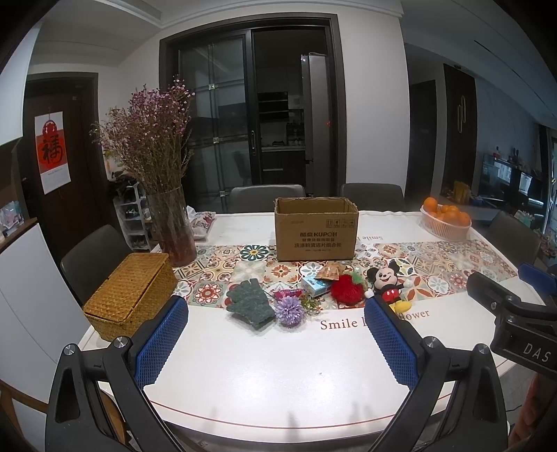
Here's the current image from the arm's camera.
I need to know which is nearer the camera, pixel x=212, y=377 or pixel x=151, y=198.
Pixel x=212, y=377
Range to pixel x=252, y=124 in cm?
159 centimeters
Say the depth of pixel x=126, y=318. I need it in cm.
32 centimeters
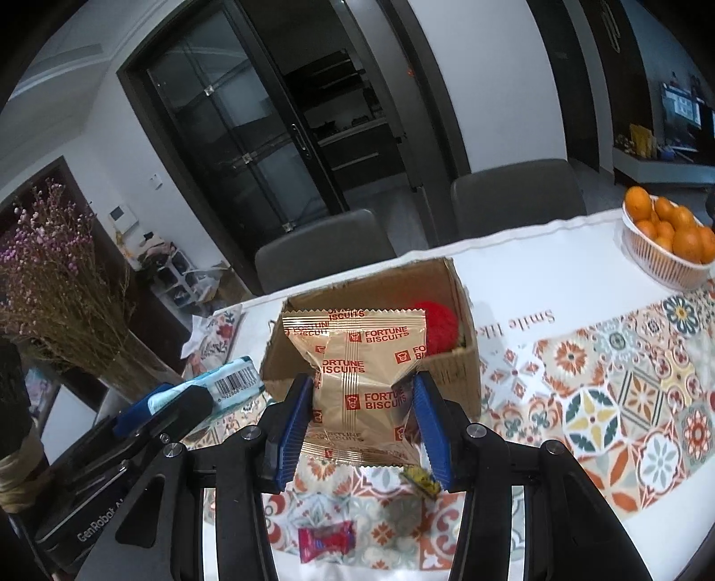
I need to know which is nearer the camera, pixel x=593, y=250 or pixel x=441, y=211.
Pixel x=593, y=250
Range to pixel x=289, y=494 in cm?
32 centimeters
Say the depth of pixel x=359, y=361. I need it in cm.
11 centimeters
